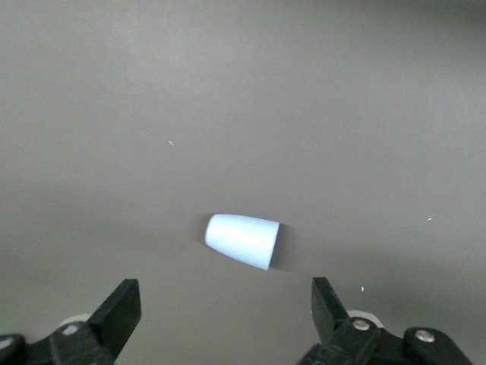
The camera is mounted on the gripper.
1. If you measured the cup with a tape, what would you get along its longest side? Round it. Reply in plain English.
About 11 centimeters.
2. What's the distance to the cup from the camera position? Round it. Reply in plain English.
Roughly 44 centimeters.
3. How wide does the cup measure? Round it. Reply in plain English.
7 centimeters, roughly.
